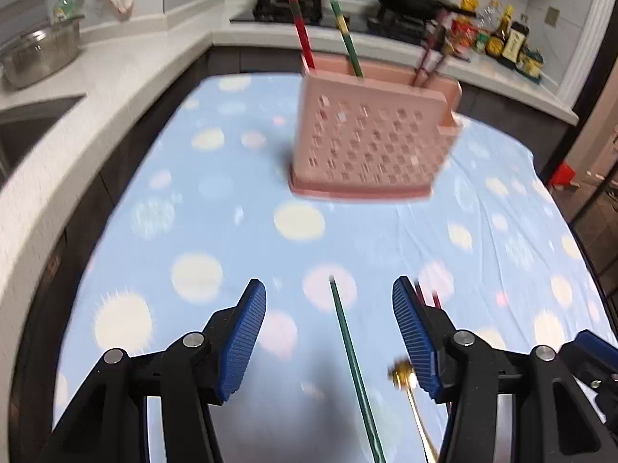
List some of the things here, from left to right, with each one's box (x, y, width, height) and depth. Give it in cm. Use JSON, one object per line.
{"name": "pink plastic basket", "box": [290, 54, 171, 146], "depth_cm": 28.1}
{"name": "dish soap bottle", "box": [486, 5, 28, 54], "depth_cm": 95.8}
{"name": "dish soap bottle", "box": [498, 14, 31, 55], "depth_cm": 83.1}

